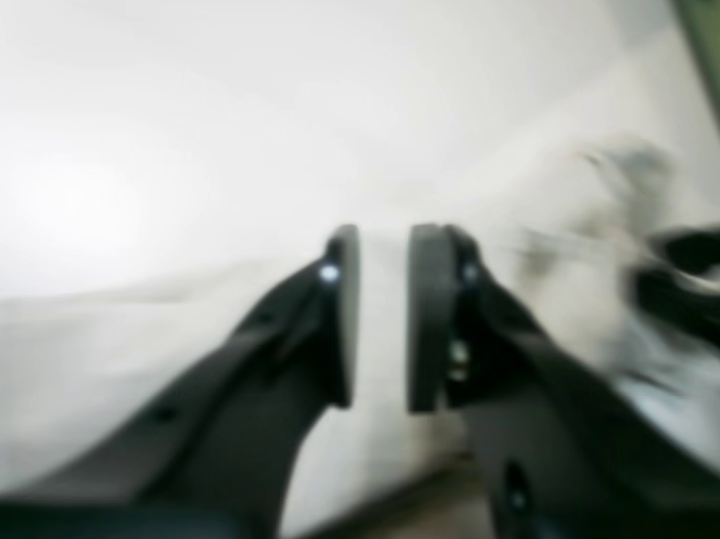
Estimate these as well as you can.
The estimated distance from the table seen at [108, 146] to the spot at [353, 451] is 19.6 centimeters.
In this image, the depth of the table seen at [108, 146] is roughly 22.7 centimeters.
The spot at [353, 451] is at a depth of 22.0 centimeters.
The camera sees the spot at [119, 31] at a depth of 24.4 centimeters.
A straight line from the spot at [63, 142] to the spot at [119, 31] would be 7.3 centimeters long.
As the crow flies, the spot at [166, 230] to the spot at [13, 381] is 8.9 centimeters.
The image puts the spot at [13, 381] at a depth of 19.0 centimeters.
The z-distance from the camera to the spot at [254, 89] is 26.4 centimeters.
